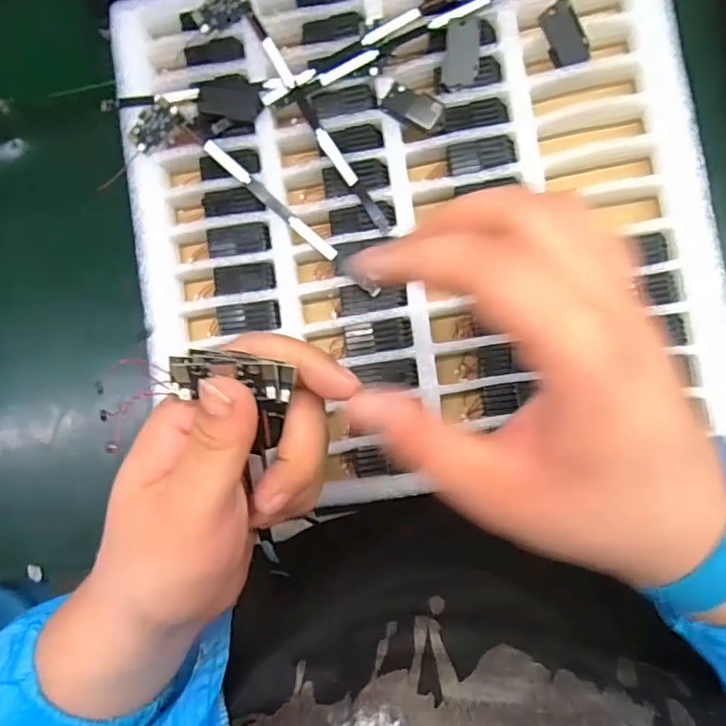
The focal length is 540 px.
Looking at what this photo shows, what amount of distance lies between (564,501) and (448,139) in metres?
0.241

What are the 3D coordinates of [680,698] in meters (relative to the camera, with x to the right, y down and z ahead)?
(0.129, 0.137, 0.213)

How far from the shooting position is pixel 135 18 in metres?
0.360

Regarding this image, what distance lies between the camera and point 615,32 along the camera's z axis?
13.14 inches

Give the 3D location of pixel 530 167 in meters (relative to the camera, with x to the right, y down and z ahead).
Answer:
(0.100, -0.116, 0.323)

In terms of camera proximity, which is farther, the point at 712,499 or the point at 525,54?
the point at 525,54

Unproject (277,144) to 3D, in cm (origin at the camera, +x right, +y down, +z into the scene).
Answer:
(-5.5, -13.8, 34.4)

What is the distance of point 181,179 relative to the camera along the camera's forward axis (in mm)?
363

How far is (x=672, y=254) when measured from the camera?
12.26 inches

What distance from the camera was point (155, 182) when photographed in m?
0.350

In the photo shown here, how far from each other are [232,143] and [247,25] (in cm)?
7.5

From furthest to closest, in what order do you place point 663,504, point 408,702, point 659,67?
point 659,67, point 408,702, point 663,504

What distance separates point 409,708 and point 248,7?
0.400 meters

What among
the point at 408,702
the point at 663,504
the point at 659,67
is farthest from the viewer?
the point at 659,67

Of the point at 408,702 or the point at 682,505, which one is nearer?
the point at 682,505

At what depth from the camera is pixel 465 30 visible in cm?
32.4

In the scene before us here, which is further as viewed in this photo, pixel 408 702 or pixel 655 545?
pixel 408 702

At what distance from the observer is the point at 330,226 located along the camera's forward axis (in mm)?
340

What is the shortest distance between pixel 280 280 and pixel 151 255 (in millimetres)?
85

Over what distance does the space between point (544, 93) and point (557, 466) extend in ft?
0.836

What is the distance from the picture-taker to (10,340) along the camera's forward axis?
0.645 metres

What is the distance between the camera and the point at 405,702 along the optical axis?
0.214 metres

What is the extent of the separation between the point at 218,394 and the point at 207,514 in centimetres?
4.4
